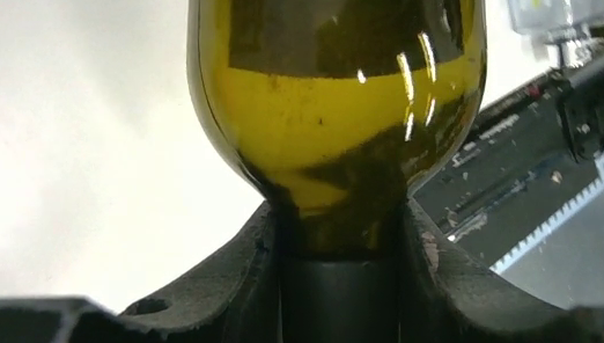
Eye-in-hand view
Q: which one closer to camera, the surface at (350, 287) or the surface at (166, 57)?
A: the surface at (350, 287)
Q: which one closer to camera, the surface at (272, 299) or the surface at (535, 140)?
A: the surface at (272, 299)
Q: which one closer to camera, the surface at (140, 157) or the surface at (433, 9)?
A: the surface at (433, 9)
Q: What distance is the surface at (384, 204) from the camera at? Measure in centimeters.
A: approximately 11.5 centimetres
